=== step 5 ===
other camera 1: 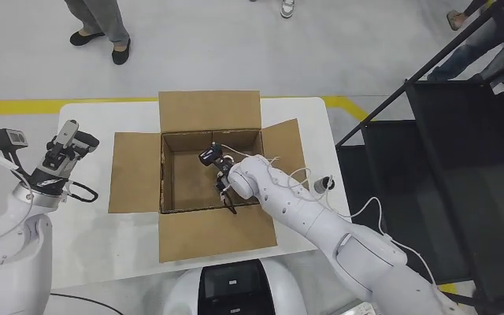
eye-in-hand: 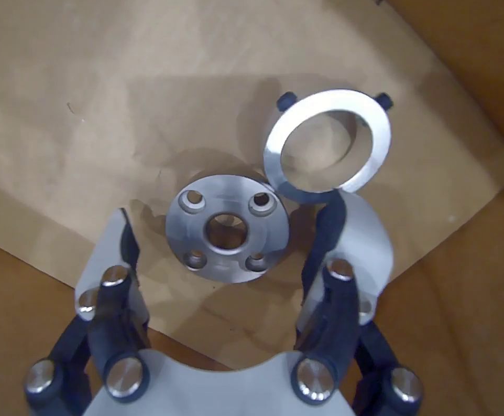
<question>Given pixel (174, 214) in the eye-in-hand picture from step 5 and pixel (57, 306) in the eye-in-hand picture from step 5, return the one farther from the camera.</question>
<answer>Pixel (57, 306) in the eye-in-hand picture from step 5</answer>
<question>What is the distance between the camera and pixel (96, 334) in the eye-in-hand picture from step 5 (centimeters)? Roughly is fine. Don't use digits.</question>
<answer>Seven centimetres</answer>
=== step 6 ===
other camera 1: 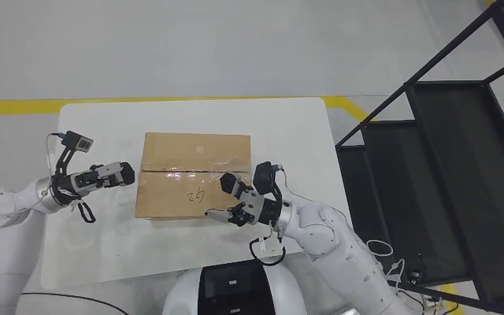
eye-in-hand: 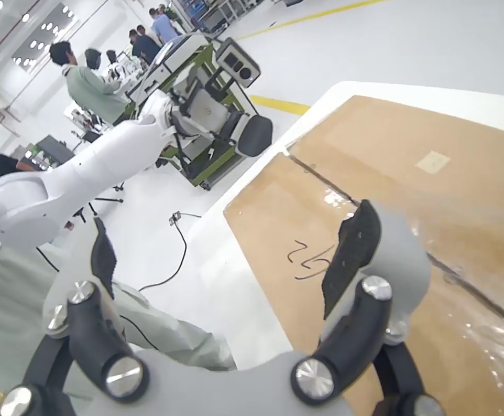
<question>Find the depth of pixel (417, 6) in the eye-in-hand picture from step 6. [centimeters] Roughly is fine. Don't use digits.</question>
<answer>One hundred ninety-two centimetres</answer>
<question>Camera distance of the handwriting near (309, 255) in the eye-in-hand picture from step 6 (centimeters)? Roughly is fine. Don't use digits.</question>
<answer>Twenty-four centimetres</answer>
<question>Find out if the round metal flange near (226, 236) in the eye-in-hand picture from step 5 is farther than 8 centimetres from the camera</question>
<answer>Yes</answer>
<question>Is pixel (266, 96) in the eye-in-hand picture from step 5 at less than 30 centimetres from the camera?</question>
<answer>Yes</answer>
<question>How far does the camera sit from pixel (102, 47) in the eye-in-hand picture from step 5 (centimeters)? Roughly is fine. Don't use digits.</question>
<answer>Nine centimetres</answer>
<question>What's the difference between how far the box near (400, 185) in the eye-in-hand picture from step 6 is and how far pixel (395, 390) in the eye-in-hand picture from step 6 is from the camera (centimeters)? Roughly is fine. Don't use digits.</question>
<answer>Sixteen centimetres</answer>
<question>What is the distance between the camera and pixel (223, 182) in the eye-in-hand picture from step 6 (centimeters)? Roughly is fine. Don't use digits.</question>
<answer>One hundred ninety-five centimetres</answer>
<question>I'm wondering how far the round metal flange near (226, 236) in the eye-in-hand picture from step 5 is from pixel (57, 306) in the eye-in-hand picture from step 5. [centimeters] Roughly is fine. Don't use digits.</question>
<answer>Twelve centimetres</answer>
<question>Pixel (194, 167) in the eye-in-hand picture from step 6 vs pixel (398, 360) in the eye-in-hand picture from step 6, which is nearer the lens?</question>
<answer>Pixel (398, 360) in the eye-in-hand picture from step 6</answer>
